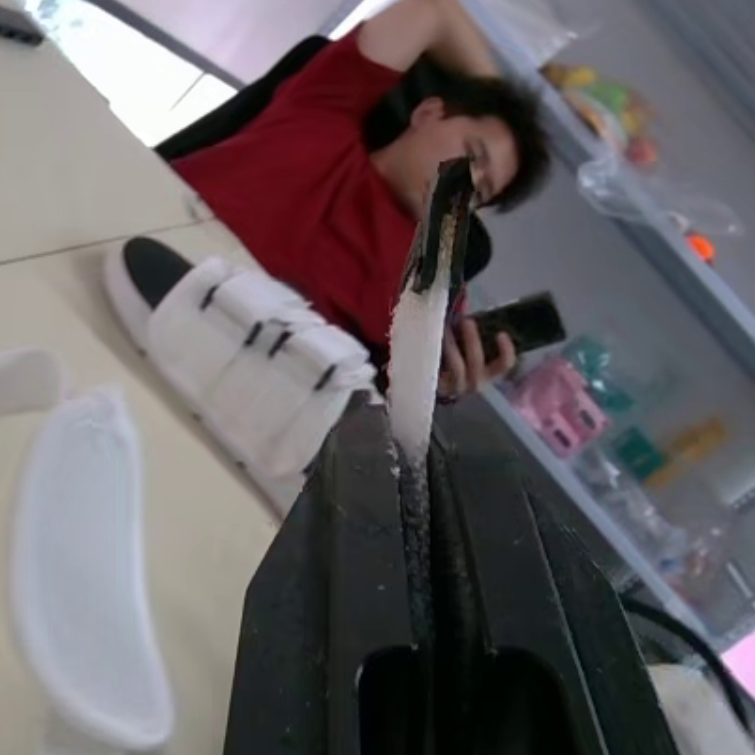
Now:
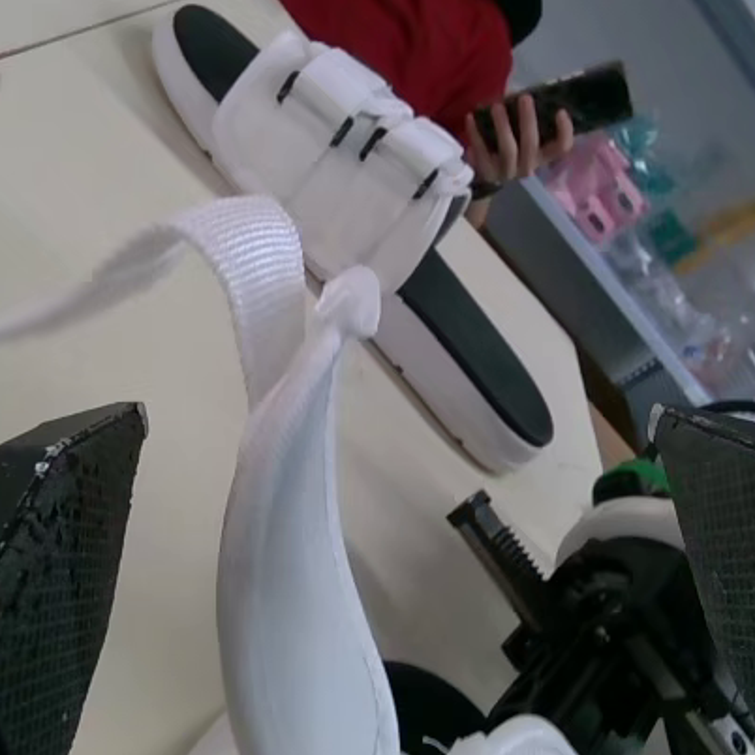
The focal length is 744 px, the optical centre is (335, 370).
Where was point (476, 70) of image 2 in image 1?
hidden
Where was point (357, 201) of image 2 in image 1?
[267, 392]
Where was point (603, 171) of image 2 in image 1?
[564, 390]
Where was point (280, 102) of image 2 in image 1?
[203, 310]
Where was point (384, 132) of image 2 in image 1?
[290, 335]
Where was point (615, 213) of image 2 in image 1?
[579, 429]
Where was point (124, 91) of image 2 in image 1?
[74, 300]
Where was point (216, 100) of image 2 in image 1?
[152, 309]
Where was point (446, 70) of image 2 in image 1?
hidden
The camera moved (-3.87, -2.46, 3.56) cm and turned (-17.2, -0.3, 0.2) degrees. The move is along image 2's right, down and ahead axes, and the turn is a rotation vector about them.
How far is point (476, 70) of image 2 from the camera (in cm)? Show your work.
Same point in image 1: hidden, so can't triangulate
Depth by eye ≈ 96.2 cm
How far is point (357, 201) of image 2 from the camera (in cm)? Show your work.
Same point in image 1: (267, 392)
Lens distortion: small
Without the rotation = (267, 392) rotated by (17.2, 0.3, -0.2) degrees = (268, 164)
Shift in x = 268 - 357 = -89 px
Pixels from centre = 268 - 335 = -67 px
Depth = (focal length · move right - pixels from centre · move ahead) / shift = (744 · (-3.87) - (-67) · 3.56) / (-89) = (-2879.28 - (-238.52)) / (-89) = -2640.76 / (-89) = 29.7 cm
